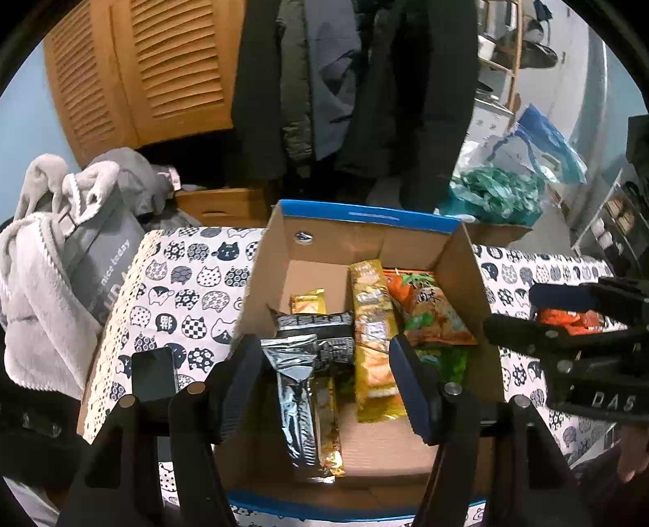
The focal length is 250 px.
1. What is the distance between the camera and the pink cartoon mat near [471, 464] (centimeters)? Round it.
No pink cartoon mat in view.
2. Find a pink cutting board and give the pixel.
No pink cutting board in view.
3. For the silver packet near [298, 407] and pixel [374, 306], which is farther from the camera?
Pixel [374, 306].
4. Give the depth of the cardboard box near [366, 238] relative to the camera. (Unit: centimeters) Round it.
32 cm.
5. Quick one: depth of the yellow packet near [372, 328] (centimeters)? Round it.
22 cm.
